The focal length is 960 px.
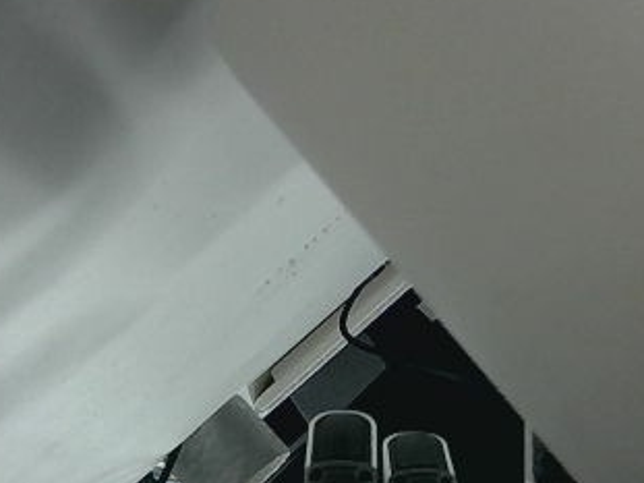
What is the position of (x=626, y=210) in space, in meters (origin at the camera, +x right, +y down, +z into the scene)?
(0.033, -0.003, 0.106)

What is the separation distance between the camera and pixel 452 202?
0.120 meters

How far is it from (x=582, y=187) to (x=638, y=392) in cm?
2.4

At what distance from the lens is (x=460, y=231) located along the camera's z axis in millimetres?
119

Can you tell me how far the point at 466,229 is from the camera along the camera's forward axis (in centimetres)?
11.8

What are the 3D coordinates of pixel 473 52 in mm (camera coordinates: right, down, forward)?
(19, -23, 122)

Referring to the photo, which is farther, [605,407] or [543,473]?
[543,473]

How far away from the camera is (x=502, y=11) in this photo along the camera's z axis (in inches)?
4.77

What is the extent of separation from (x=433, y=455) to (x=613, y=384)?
0.099 metres

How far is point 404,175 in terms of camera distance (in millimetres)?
125

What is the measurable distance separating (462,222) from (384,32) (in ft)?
0.099

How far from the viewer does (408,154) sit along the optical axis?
12.5 centimetres

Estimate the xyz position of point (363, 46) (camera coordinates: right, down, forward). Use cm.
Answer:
(0.6, -2.6, 13.4)

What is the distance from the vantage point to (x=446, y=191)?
121mm

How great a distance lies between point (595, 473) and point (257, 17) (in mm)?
83

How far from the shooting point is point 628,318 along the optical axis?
0.104 m

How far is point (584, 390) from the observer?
0.346 ft
